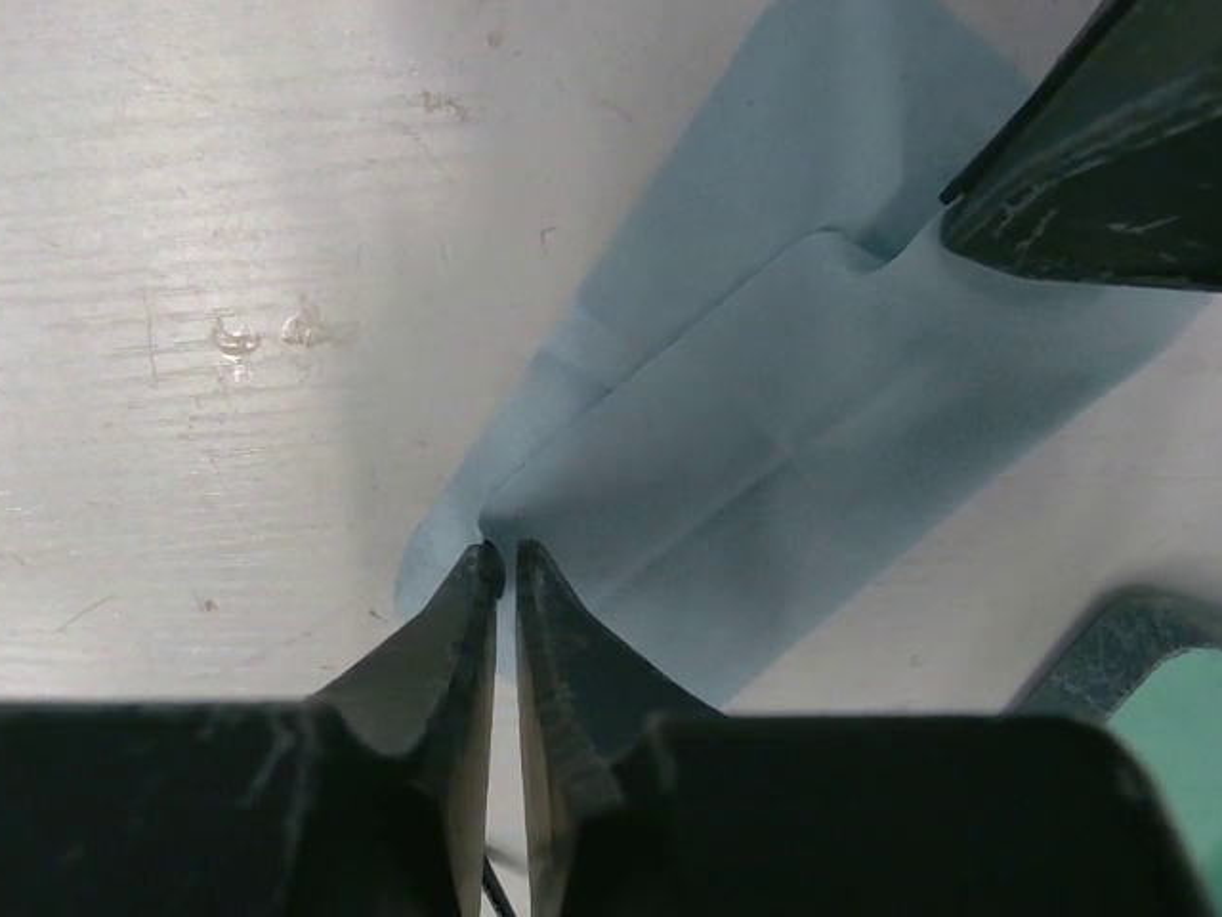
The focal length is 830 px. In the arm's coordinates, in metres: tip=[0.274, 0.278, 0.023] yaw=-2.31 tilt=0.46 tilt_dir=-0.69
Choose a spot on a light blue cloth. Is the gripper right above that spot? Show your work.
Light blue cloth: pixel (793, 377)
Spot straight below the gripper: (505, 547)
Error right in the image ≈ 0.048 m
Error up in the image ≈ 0.035 m
Image right, in the arm's axes = (cos(yaw), sin(yaw)) = (cos(-2.31), sin(-2.31)) = (-0.674, -0.739)
Image up, in the arm's axes = (-sin(yaw), cos(yaw)) = (0.739, -0.674)
Move = error right × image right + error up × image up = 0.048 × (-0.674, -0.739) + 0.035 × (0.739, -0.674) = (-0.006, -0.059) m
Goal = tip + move = (0.274, 0.278) + (-0.006, -0.059) = (0.268, 0.219) m
Length of the move = √((-0.006)² + (-0.059)²) = 0.059 m
Lined up (within 0.02 m)? 0.059 ≥ 0.02, so no
